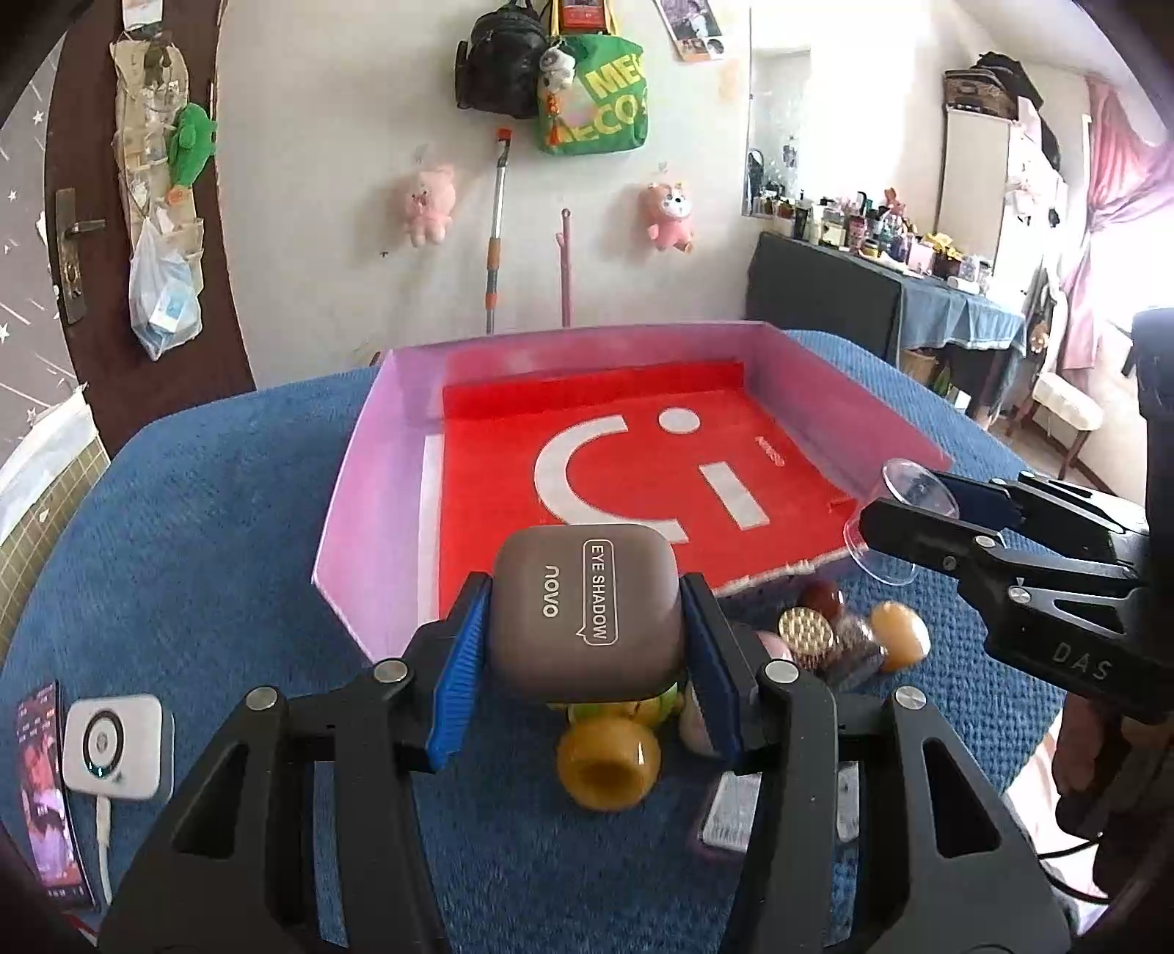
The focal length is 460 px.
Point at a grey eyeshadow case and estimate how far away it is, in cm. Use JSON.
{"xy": [585, 607], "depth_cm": 10.4}
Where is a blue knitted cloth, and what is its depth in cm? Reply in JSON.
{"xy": [246, 472], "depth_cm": 29.5}
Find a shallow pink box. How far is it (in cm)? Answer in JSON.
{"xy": [376, 551], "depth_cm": 21.2}
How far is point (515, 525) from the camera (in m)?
0.259
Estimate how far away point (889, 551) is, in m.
0.128
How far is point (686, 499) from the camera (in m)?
0.279
